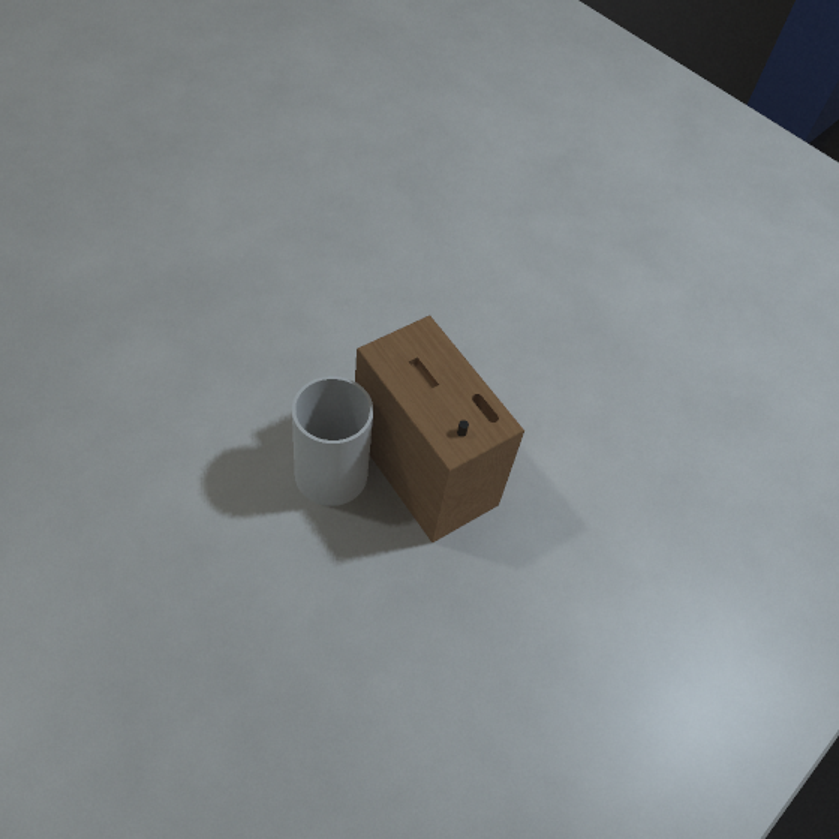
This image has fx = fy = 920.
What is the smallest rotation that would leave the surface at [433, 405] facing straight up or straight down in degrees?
Approximately 0°.
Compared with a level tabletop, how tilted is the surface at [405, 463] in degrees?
Approximately 90°.
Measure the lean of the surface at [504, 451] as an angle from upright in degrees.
Approximately 0°.
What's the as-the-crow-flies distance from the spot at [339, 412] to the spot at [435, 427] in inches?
Approximately 2.9in.
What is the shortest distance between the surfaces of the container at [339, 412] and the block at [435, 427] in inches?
Approximately 0.2in.
